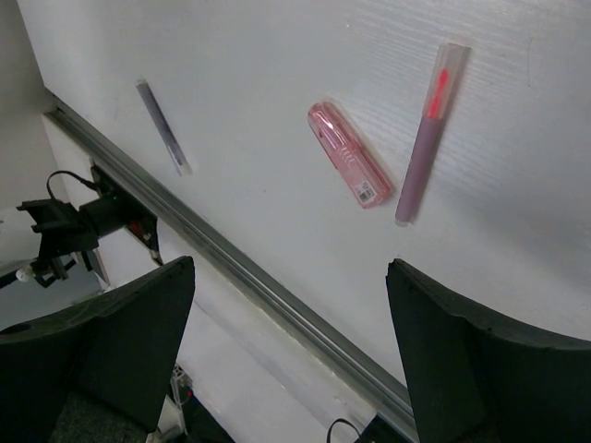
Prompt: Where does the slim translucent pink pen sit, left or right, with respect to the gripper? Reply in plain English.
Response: Right.

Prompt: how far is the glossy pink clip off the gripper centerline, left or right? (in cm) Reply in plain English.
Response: About 3.8 centimetres right, I think.

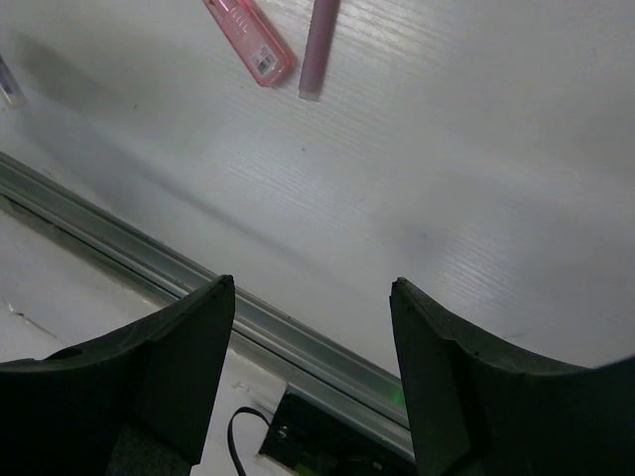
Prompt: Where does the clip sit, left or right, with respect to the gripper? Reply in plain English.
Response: Left.

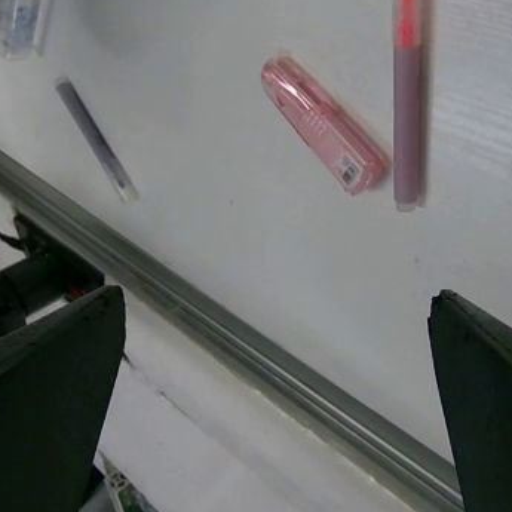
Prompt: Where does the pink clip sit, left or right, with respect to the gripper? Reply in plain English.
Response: Right.

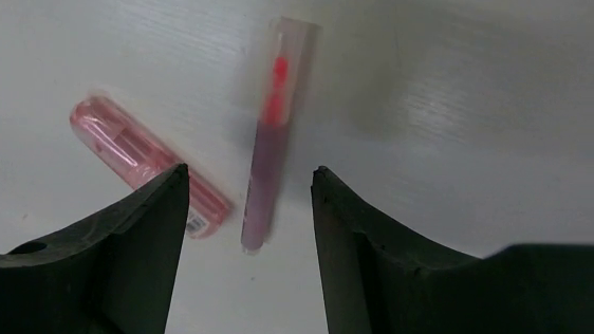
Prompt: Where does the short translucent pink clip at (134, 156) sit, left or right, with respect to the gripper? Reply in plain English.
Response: Left.

